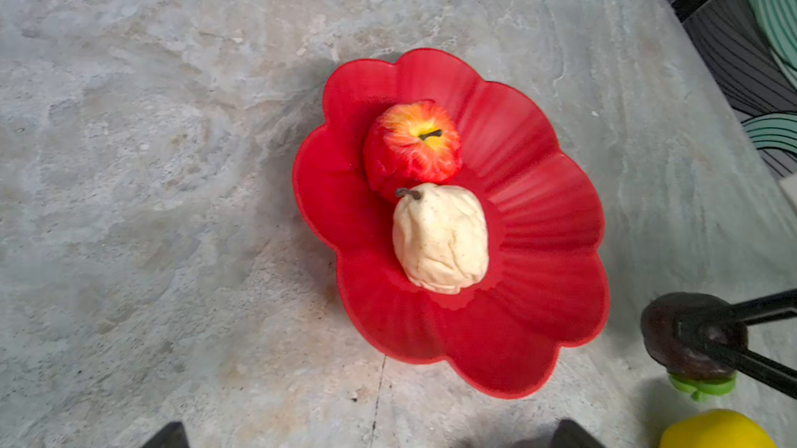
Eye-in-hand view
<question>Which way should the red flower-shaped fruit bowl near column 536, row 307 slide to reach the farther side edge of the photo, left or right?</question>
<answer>left</answer>
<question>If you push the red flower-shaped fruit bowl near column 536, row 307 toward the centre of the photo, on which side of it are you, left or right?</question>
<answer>right</answer>
